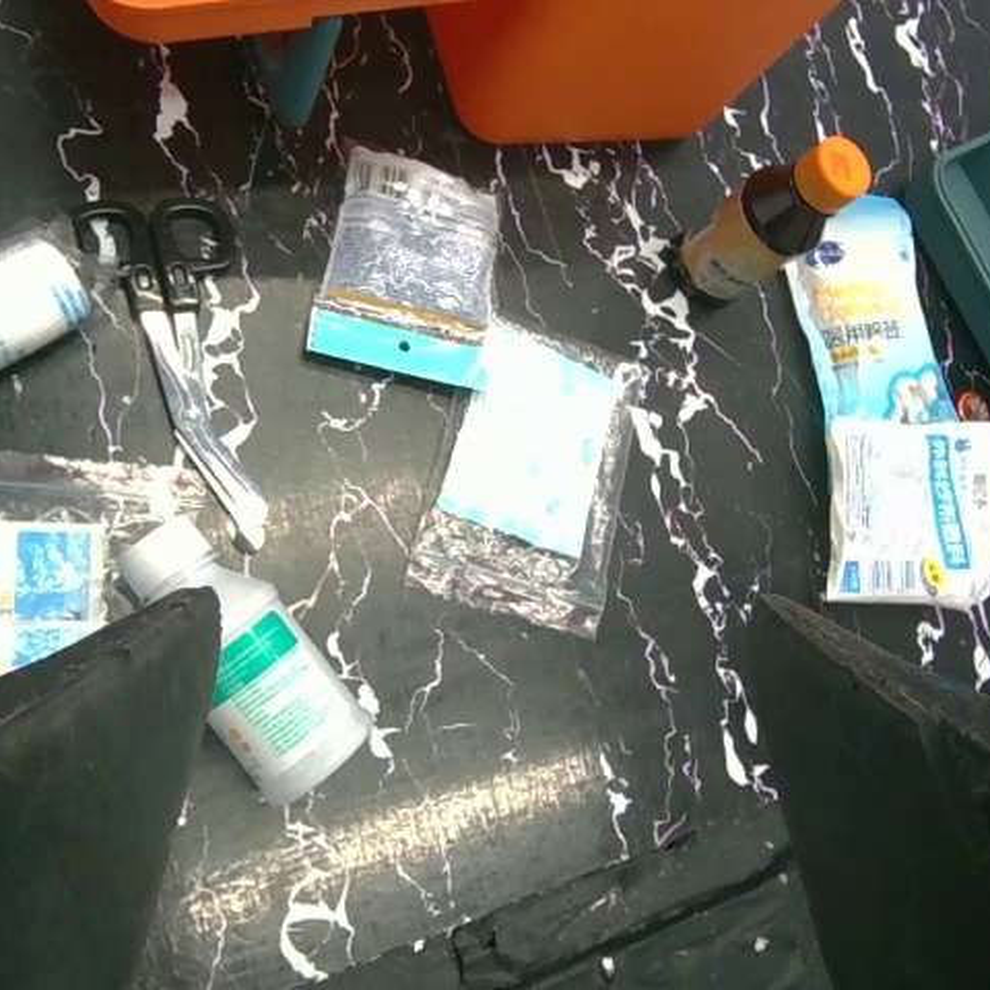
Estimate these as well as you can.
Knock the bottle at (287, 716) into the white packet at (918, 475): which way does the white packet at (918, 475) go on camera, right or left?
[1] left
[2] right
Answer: 2
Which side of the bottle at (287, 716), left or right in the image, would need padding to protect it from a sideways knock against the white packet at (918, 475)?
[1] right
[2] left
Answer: 1
